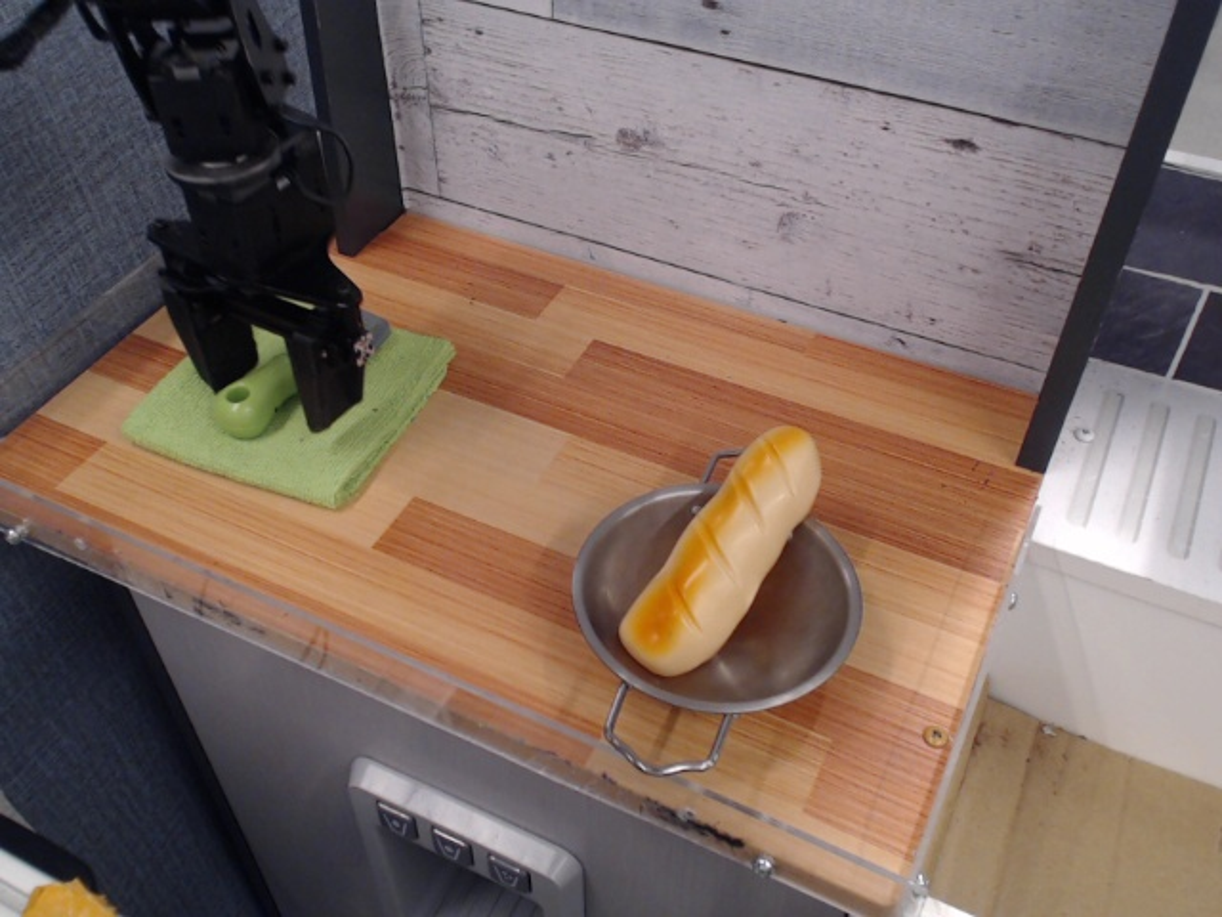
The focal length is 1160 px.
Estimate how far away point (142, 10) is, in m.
0.354
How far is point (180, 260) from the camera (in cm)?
45.5
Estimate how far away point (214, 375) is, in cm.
47.8
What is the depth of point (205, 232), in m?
0.420
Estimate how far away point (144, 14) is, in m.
0.358
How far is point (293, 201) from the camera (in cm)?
42.5
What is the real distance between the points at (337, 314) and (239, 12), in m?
0.109
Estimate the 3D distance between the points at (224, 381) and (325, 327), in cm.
8.2
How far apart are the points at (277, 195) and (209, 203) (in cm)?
2.4
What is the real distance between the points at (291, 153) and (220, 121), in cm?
3.3
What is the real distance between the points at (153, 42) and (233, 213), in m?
0.062
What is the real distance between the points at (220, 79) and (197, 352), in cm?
12.8
